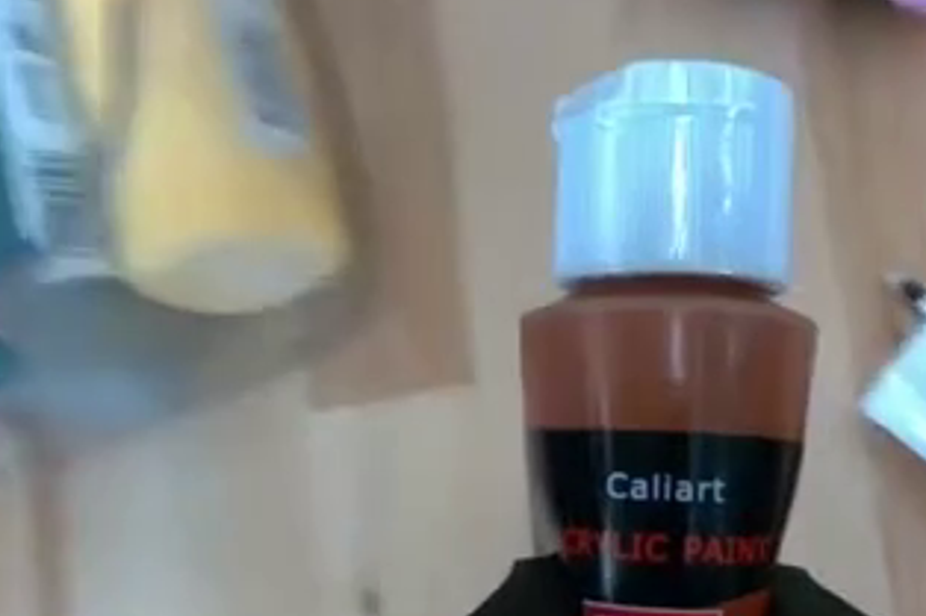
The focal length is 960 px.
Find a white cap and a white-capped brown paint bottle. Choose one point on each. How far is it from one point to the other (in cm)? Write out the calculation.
White cap: pixel (676, 125), depth ≈ 9.2 cm
White-capped brown paint bottle: pixel (665, 352), depth ≈ 9.0 cm
Gap across the image ≈ 2.2 cm
Depth gap = 9.2 - 9.0 = 0.2 cm
Total distance = √(gap across the image² + depth gap²) = √(2.2² + 0.2²) = 2.2 cm
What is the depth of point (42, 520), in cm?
26.1
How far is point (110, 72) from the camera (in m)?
0.208
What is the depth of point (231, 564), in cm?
24.5
